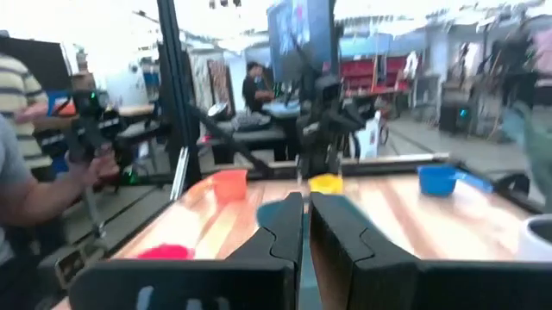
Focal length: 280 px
Quick one: the spot at pixel (281,21) nearer the lens than the spot at pixel (480,42)?
Yes

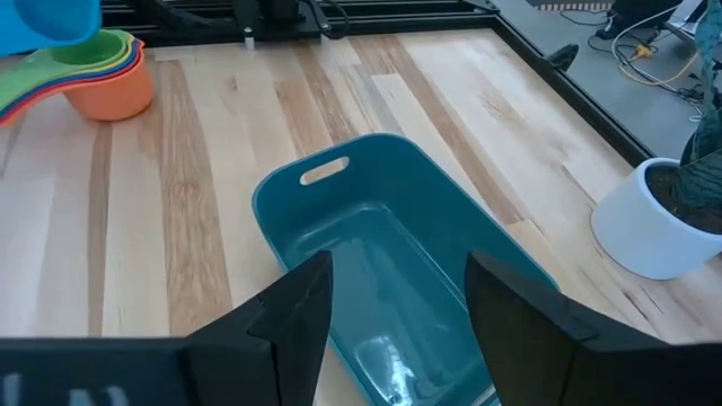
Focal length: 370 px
Quick one: the spot at pixel (436,68) nearer the lens than the spot at pixel (146,155)?
No

